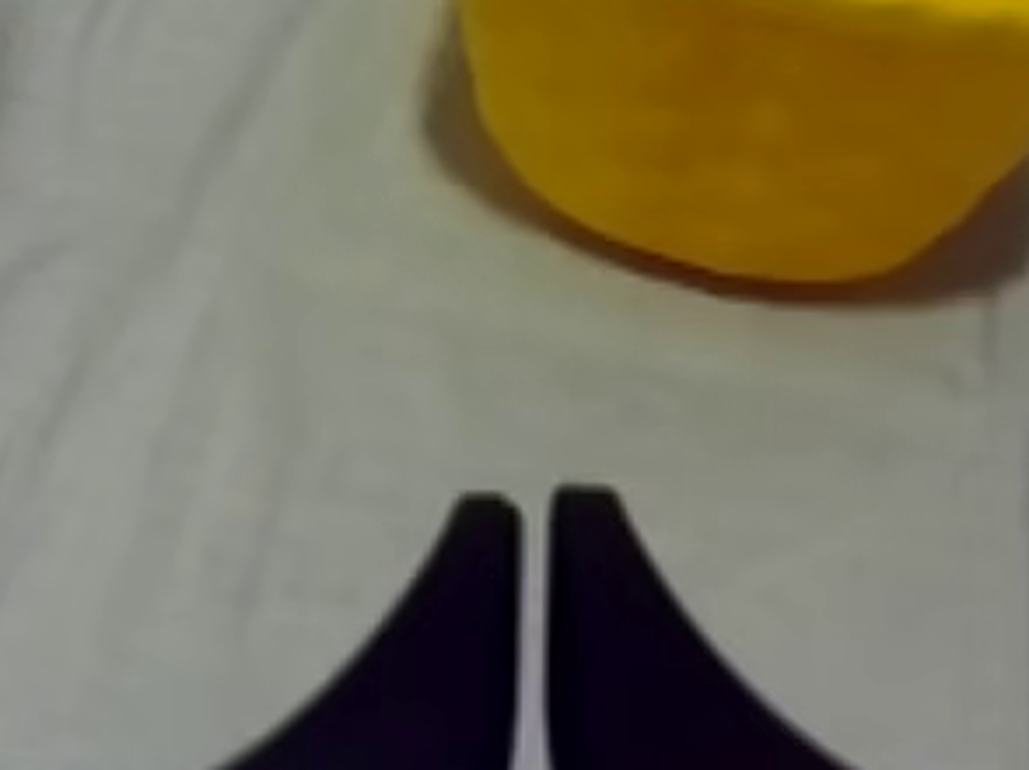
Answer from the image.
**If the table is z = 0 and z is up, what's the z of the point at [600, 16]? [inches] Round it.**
3 inches

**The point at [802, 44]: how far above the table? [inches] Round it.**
4 inches

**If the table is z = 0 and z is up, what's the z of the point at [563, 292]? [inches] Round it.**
0 inches

